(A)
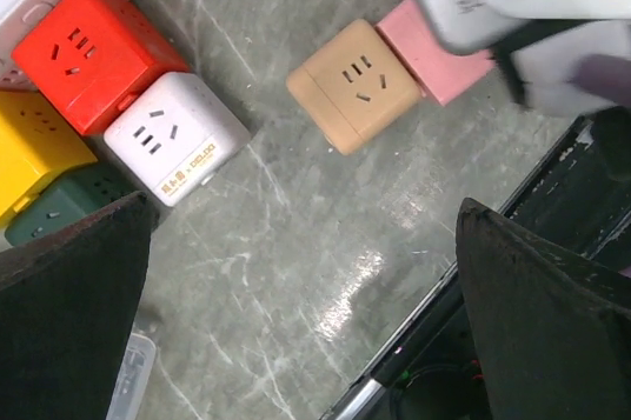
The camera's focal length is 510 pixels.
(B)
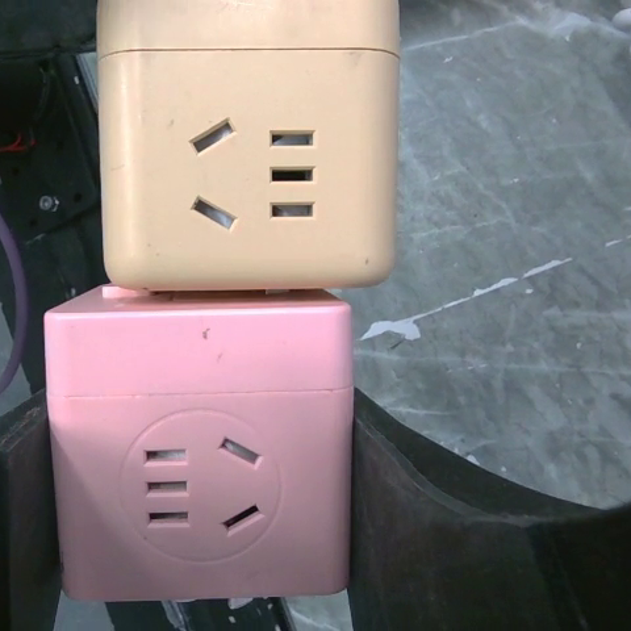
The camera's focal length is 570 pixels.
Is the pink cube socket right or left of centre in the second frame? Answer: left
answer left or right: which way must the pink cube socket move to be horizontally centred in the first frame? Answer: left
